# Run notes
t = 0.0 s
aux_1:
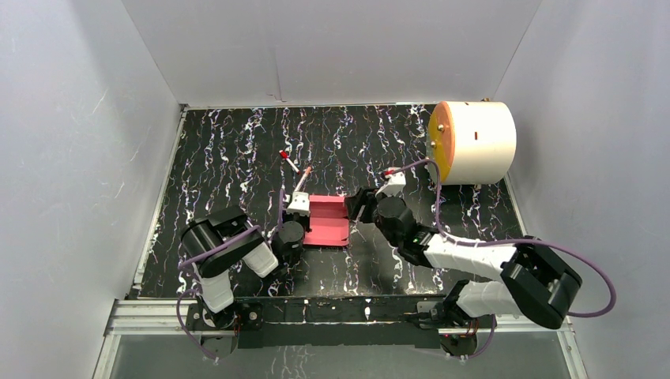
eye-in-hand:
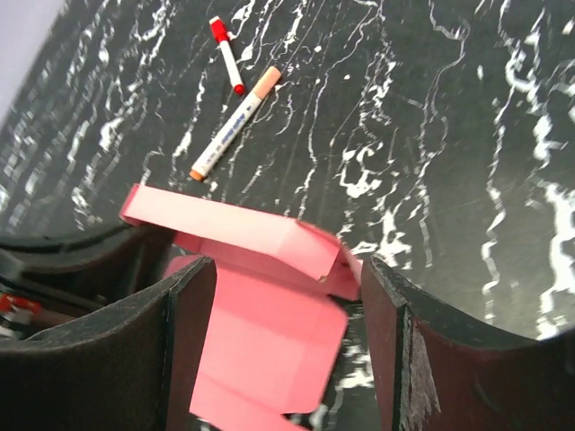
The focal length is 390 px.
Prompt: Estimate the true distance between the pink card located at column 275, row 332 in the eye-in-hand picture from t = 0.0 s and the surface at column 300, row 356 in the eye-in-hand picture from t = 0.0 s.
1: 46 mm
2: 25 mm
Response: 2

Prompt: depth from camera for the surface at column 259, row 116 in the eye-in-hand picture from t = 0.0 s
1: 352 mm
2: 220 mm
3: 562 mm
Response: 1

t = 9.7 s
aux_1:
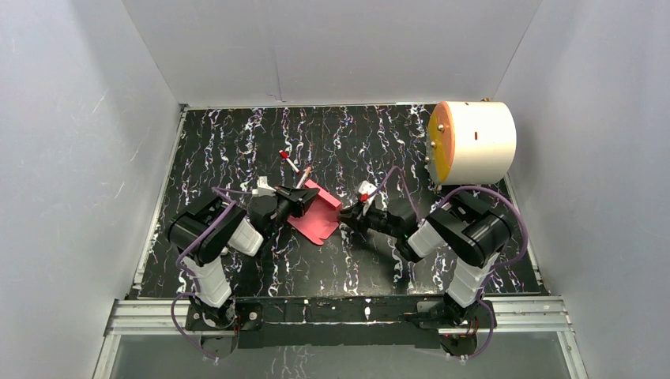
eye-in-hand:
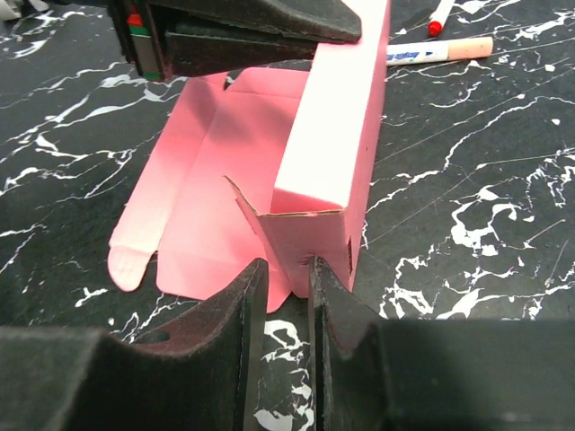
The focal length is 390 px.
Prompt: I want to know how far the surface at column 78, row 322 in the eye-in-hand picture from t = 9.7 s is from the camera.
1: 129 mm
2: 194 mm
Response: 2

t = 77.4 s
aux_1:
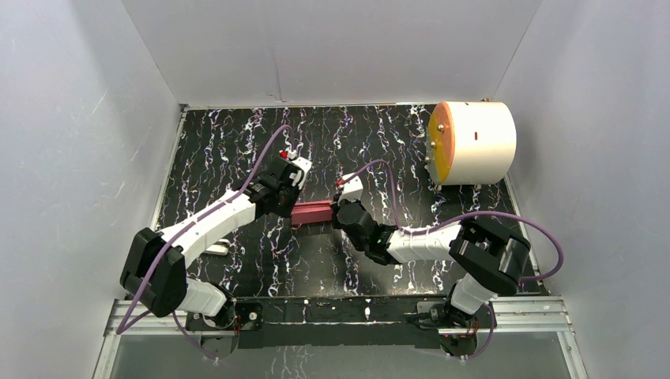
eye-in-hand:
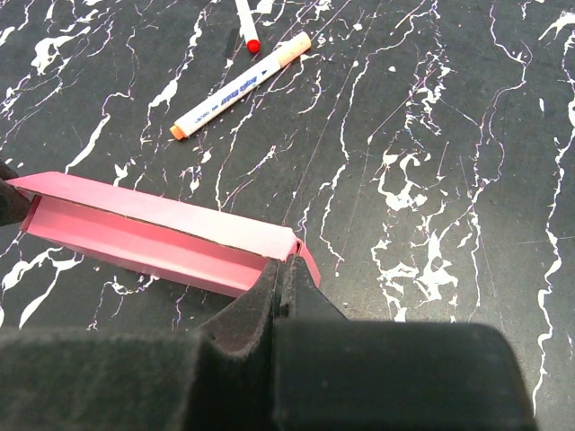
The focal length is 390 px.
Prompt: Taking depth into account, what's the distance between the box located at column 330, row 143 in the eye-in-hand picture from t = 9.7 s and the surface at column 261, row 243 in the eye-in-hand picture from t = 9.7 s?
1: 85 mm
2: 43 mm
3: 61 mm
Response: 1

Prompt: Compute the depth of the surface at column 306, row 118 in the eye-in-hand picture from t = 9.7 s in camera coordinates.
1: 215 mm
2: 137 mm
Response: 2

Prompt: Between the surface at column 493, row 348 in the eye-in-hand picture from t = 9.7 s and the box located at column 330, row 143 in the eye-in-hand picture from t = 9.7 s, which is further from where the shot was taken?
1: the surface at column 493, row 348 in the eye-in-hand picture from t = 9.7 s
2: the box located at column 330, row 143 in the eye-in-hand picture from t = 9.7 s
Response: 2

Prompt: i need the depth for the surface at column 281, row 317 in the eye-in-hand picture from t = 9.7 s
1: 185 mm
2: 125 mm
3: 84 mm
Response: 1

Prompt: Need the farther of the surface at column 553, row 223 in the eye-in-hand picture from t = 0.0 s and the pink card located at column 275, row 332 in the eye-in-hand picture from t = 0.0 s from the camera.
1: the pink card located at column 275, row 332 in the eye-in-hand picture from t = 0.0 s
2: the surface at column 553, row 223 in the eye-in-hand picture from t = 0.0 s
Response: 1

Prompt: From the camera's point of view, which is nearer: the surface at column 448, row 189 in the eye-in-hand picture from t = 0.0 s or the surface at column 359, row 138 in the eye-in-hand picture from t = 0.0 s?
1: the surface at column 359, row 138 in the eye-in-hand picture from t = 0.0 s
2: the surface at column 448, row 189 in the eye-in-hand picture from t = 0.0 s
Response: 2

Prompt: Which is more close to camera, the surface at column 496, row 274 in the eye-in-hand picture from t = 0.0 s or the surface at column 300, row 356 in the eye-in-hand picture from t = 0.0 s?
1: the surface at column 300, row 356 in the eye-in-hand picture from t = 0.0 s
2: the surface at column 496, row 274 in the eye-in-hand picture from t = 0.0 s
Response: 2

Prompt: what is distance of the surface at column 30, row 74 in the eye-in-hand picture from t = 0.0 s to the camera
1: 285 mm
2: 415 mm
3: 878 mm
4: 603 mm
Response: 4

